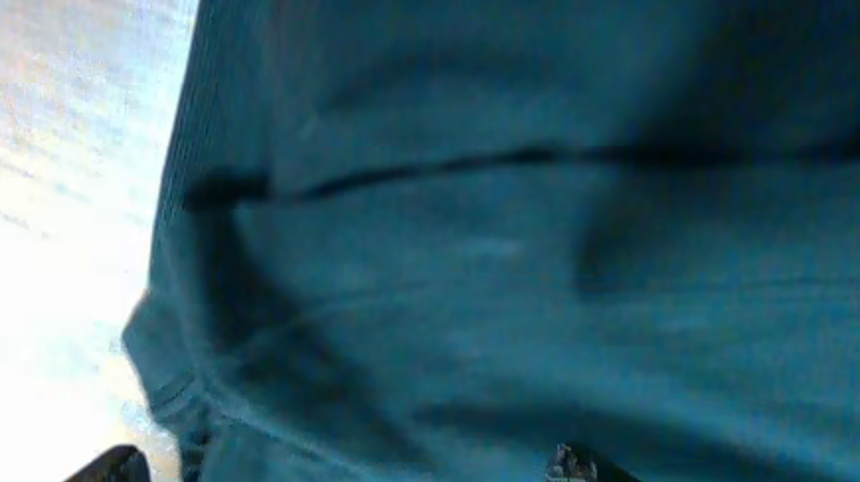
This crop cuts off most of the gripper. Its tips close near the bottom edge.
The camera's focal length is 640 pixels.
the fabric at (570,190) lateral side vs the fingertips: Right.
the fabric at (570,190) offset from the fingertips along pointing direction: 1.4in.
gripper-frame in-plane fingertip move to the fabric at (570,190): 1.6in to the right, 1.3in up.
